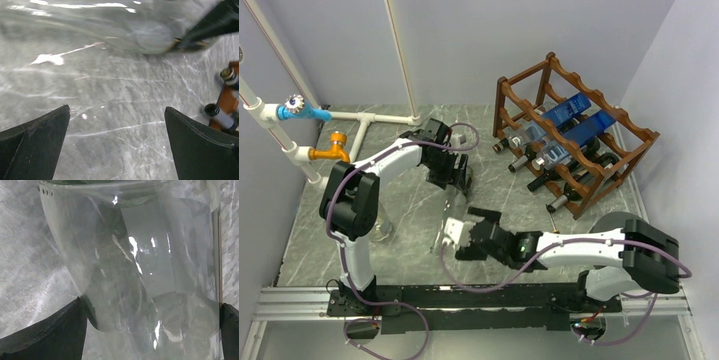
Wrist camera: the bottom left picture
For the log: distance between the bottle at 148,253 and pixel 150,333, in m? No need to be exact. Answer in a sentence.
Pixel 150,333 lies at a distance from the bottle at 148,253 of about 0.05 m.
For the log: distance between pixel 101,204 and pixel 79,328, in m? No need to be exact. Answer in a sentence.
Pixel 79,328 lies at a distance from pixel 101,204 of about 0.06 m.
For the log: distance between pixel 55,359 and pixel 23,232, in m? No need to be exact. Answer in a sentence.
Pixel 23,232 lies at a distance from pixel 55,359 of about 0.09 m.
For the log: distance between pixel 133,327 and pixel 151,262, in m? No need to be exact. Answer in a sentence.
Pixel 151,262 lies at a distance from pixel 133,327 of about 0.04 m.
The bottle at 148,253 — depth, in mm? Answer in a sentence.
The estimated depth of the bottle at 148,253 from the camera is 121 mm.
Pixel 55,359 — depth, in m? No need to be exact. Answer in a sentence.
Pixel 55,359 has a depth from the camera of 0.10 m.
